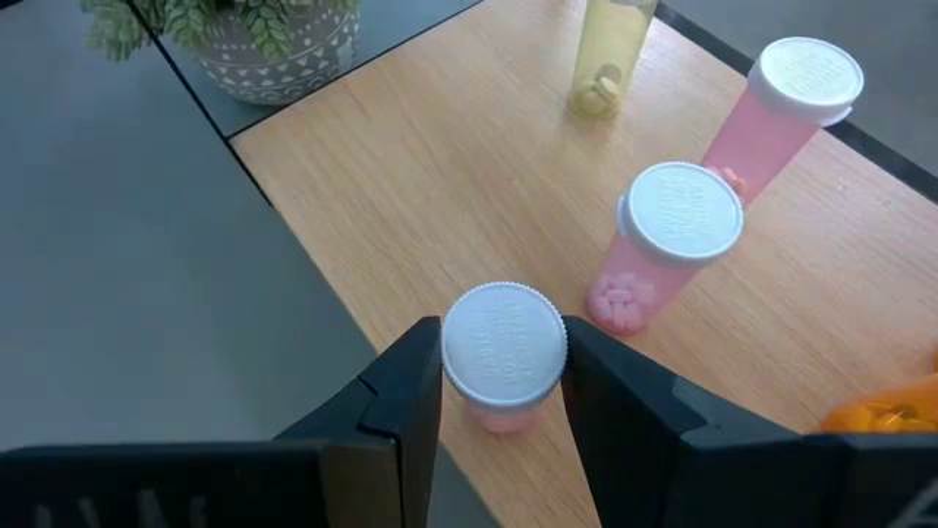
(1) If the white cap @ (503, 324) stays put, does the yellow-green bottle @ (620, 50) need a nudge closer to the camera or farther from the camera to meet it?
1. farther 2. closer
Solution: 2. closer
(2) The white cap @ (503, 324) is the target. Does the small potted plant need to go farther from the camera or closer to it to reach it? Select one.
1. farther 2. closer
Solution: 2. closer
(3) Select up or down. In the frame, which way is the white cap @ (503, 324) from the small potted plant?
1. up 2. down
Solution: 2. down
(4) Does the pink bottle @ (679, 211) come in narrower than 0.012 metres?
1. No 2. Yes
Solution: 1. No
